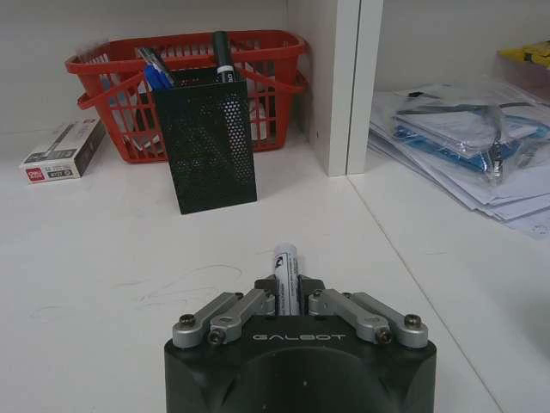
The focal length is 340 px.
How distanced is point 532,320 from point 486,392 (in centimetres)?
6.3

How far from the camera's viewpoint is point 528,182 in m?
0.293

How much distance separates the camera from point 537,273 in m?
0.227

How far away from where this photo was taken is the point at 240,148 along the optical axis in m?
0.283

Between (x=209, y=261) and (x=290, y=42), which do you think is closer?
(x=209, y=261)

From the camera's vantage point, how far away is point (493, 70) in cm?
55.0

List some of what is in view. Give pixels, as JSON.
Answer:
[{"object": "black mesh pen holder", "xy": [207, 144]}, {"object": "marker", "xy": [284, 274]}]

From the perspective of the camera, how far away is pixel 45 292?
9.13 inches

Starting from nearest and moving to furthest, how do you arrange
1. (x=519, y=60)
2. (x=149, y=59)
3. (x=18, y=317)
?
(x=18, y=317), (x=149, y=59), (x=519, y=60)

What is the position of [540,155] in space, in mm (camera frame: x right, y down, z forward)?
(265, -53, 326)

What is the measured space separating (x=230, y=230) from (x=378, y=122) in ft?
0.748

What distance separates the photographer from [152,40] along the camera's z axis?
1.488 feet

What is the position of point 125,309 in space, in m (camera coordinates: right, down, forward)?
(-0.094, 0.065, 0.217)

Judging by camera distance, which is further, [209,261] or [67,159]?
[67,159]

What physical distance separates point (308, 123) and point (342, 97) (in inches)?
4.32

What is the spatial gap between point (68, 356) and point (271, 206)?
0.186 m

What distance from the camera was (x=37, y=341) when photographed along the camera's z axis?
20.0cm

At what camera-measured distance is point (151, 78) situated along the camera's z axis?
0.775 feet
